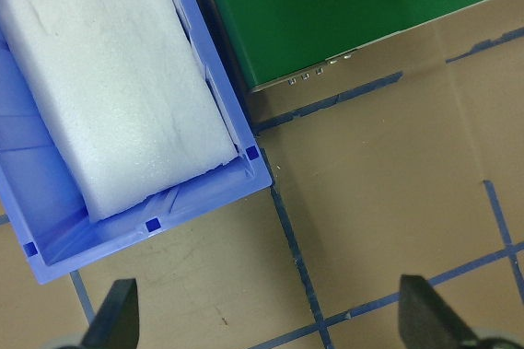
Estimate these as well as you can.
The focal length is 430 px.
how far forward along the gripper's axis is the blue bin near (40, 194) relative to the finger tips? 0.208 meters
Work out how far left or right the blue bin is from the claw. left 0.179 meters
